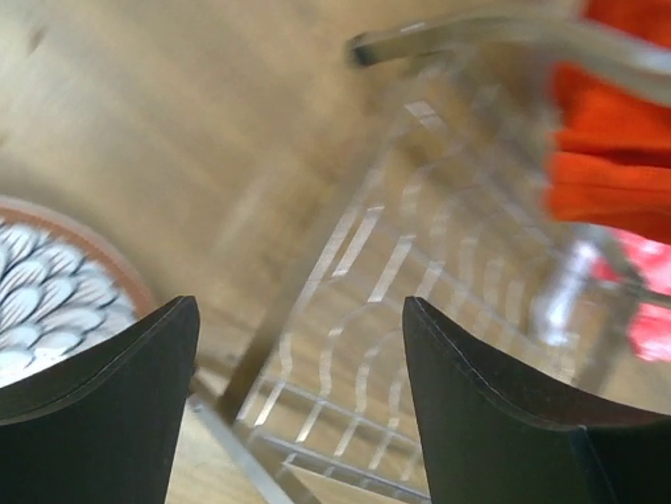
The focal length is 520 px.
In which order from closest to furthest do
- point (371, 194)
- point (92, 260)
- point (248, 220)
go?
point (92, 260), point (248, 220), point (371, 194)

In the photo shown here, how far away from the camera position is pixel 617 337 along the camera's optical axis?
54.9 cm

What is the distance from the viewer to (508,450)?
0.070m

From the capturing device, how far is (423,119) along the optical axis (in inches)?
16.50

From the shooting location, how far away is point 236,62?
0.327 m

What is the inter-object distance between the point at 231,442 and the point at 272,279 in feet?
0.459

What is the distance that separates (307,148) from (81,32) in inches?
6.23

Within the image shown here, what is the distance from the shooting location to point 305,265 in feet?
0.995

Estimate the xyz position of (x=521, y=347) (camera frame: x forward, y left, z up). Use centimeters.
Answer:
(54.4, -19.4, -10.0)

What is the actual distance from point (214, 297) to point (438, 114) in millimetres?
234

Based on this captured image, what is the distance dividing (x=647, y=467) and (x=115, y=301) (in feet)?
0.943

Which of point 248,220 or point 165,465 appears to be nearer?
point 165,465

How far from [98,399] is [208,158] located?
0.261 m

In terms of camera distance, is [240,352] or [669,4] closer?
[669,4]

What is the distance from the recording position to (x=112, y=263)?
275mm

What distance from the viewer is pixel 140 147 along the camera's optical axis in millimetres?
304

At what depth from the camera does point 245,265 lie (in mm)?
356

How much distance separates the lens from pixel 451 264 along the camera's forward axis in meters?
0.468

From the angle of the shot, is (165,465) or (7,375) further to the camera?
(7,375)

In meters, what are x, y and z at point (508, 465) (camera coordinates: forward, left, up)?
(0.071, -0.023, -0.029)

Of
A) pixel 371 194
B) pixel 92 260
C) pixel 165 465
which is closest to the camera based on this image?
pixel 165 465

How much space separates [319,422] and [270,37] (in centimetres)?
29.3

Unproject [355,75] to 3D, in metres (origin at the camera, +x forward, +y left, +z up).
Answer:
(0.378, -0.014, 0.129)
